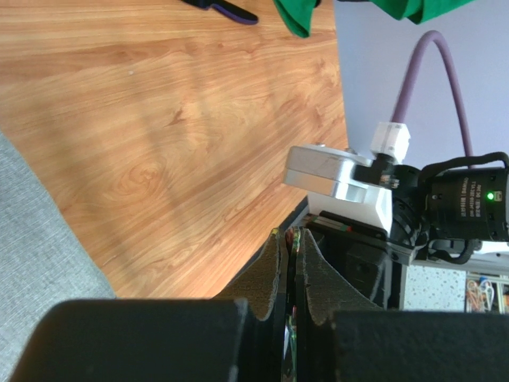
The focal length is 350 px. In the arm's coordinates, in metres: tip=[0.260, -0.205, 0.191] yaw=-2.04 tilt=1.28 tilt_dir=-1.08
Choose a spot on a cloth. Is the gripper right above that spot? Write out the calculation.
Cloth: pixel (24, 268)
Where the gripper would land: (53, 222)
Offset right in the picture ≈ -0.029 m
Offset up in the picture ≈ -0.025 m
Picture right, in the arm's axes = (cos(yaw), sin(yaw)) = (cos(-2.04), sin(-2.04)) = (-0.452, -0.892)
Picture up, in the arm's axes = (-sin(yaw), cos(yaw)) = (0.892, -0.452)
Move = offset right × picture right + offset up × picture up = -0.029 × (-0.452, -0.892) + (-0.025) × (0.892, -0.452) = (-0.009, 0.037) m
New position = tip + move = (0.260, -0.205) + (-0.009, 0.037) = (0.251, -0.168) m
Length of the move = √((-0.009)² + 0.037²) = 0.038 m
Lined up (within 0.02 m)? 0.038 ≥ 0.02, so no
